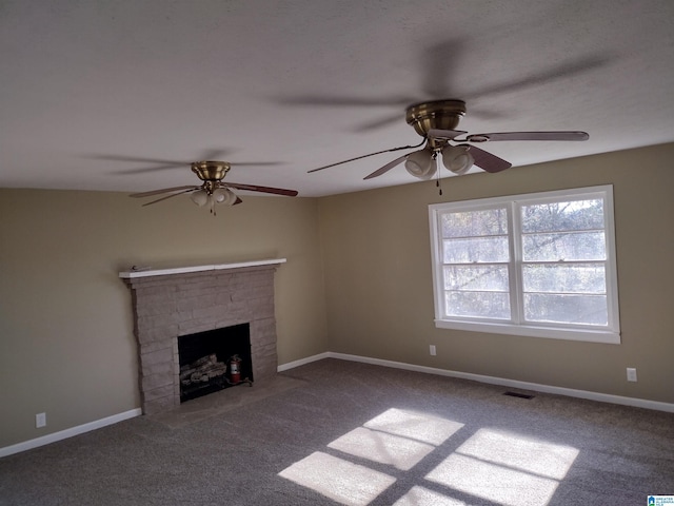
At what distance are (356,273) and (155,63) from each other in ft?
16.4

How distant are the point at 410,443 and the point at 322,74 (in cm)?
307

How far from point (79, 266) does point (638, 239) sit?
5183mm

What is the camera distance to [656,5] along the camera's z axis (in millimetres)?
1439

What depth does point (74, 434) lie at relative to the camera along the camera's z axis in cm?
449

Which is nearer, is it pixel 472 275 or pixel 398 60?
pixel 398 60

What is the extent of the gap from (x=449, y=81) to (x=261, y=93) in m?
0.81

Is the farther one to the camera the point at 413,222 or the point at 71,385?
the point at 413,222

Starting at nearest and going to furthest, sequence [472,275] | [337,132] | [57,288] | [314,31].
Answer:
[314,31] < [337,132] < [57,288] < [472,275]

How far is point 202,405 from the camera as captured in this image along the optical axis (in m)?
5.11

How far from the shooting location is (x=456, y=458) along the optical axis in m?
3.56

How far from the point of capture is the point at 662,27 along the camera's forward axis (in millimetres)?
1610

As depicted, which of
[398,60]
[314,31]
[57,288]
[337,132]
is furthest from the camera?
[57,288]

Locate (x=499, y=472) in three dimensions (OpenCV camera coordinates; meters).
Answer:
(1.13, 1.52, 3.31)

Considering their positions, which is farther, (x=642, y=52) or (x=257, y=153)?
(x=257, y=153)

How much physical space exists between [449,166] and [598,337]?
9.79ft

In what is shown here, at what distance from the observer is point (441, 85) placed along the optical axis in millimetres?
2102

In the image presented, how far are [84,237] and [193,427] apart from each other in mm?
2106

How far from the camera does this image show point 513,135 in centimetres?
224

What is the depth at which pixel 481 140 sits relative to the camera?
238 centimetres

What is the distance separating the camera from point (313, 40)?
5.10 ft

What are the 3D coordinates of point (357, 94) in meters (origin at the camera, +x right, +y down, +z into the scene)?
(0.09, -0.72, 2.15)

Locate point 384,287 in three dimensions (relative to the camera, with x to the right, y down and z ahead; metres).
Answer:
(0.62, 0.44, 6.17)
